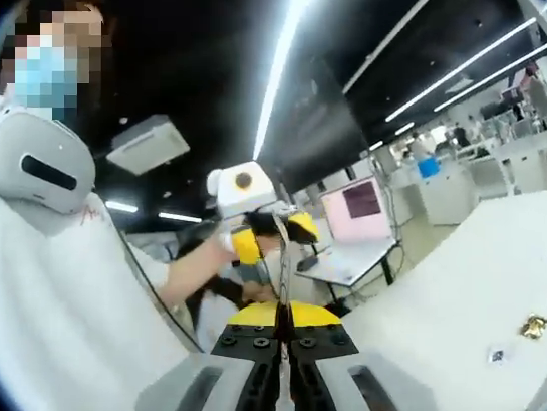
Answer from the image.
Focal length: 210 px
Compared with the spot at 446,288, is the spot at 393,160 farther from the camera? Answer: Yes
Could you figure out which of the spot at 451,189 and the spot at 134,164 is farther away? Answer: The spot at 134,164
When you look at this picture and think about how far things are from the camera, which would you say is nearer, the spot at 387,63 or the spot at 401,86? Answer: The spot at 387,63
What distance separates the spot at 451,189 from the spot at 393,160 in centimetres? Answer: 304 cm
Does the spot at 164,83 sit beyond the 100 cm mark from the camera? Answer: Yes
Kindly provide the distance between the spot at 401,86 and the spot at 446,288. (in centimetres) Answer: 457 cm
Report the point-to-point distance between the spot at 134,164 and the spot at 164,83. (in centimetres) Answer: 126 cm
